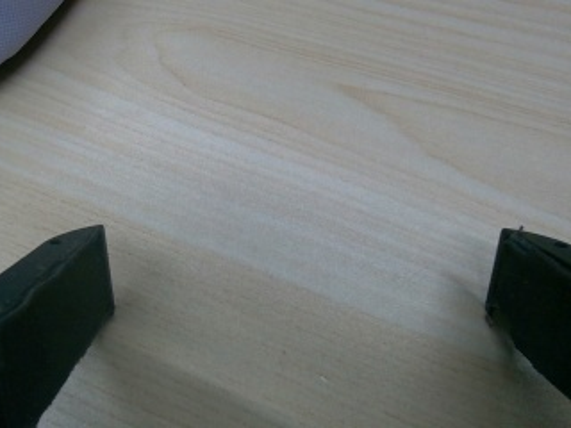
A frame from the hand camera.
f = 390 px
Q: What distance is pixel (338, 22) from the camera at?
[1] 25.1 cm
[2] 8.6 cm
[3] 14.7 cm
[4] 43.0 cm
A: [3] 14.7 cm
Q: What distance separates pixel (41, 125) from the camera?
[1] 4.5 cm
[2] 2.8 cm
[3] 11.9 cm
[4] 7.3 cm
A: [3] 11.9 cm
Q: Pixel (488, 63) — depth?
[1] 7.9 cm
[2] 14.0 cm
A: [2] 14.0 cm
